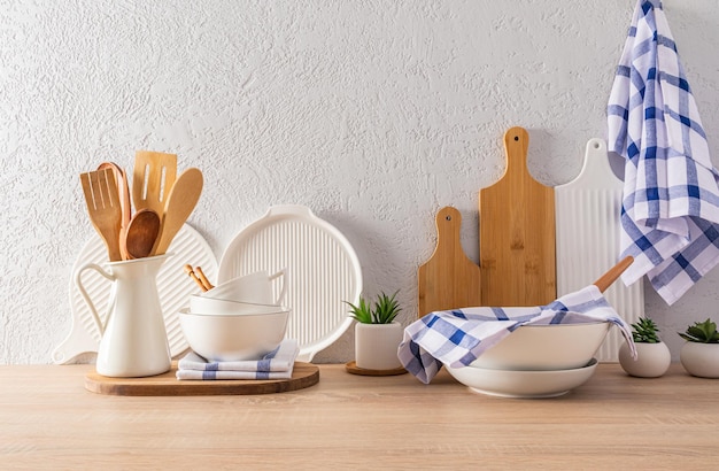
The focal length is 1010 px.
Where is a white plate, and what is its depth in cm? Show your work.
Location: (165, 290)
Edge pixels: (53, 352), (213, 254)
Apparent size = sqrt((213 - 53)^2 + (352 - 254)^2) = 188 px
Real size: about 32.6 cm
Distance from the camera = focal length * real size / apparent size = 1010 * 32.6 / 188 = 175.1 cm
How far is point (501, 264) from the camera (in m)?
1.747
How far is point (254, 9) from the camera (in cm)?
178.6
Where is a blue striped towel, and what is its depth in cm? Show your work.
Location: (492, 329)
Edge pixels: (397, 352), (609, 306)
Apparent size = sqrt((609 - 397)^2 + (352 - 306)^2) = 217 px
Real size: about 32.2 cm
Distance from the camera = focal length * real size / apparent size = 1010 * 32.2 / 217 = 149.9 cm
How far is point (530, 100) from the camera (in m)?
1.781
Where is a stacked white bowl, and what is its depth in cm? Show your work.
Location: (536, 361)
Edge pixels: (459, 381), (603, 340)
Apparent size = sqrt((603 - 459)^2 + (381 - 340)^2) = 150 px
Real size: about 21.4 cm
Distance from the camera = focal length * real size / apparent size = 1010 * 21.4 / 150 = 144.1 cm
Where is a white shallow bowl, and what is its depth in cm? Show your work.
Location: (523, 380)
Edge pixels: (457, 380), (590, 377)
Apparent size = sqrt((590 - 457)^2 + (380 - 377)^2) = 133 px
Real size: about 19.1 cm
Distance from the camera = focal length * real size / apparent size = 1010 * 19.1 / 133 = 145.0 cm
